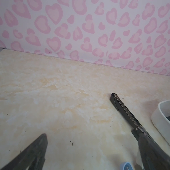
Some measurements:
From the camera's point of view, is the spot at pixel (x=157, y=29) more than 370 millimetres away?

yes

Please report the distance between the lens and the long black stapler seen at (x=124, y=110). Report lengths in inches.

About 12.9 inches from the camera.

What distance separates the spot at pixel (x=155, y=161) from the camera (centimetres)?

Maybe 6.6 centimetres.

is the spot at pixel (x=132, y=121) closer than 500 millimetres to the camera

yes

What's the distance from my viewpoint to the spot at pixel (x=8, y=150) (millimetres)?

The depth is 224 millimetres.

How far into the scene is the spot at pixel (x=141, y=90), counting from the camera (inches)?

About 18.6 inches from the camera.

